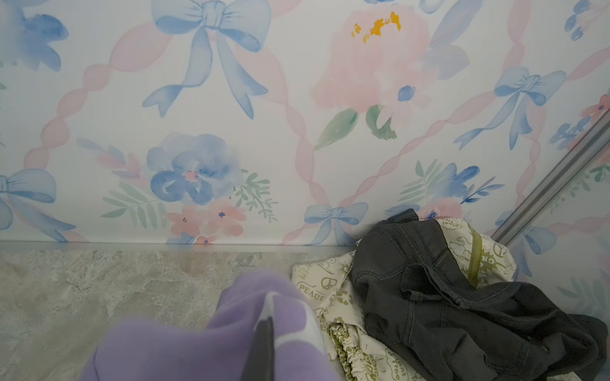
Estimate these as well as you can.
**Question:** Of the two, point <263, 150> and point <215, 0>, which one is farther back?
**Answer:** point <263, 150>

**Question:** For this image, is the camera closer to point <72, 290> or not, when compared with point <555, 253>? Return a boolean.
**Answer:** true

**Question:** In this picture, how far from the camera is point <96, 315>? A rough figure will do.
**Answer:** approximately 38 centimeters

